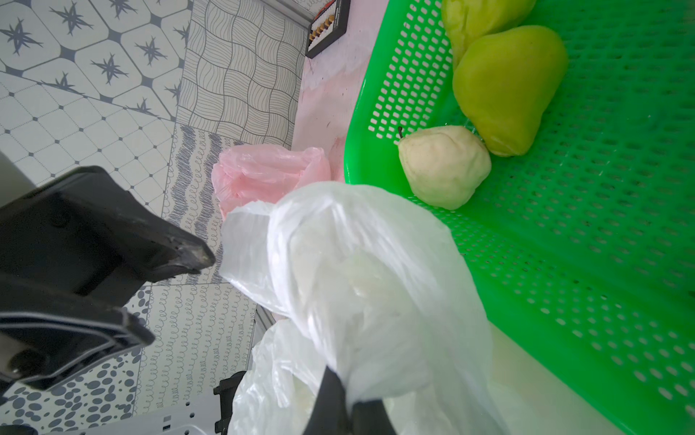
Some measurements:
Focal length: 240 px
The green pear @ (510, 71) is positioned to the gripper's right.
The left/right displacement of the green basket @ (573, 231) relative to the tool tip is 7 in to the right.
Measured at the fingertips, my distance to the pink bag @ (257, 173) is 13 in.
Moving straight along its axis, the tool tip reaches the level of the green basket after 4 in.
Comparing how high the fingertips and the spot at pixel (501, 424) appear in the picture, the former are higher.
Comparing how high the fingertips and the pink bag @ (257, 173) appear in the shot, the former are lower.
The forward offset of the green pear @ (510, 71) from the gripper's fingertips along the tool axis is 5 in.
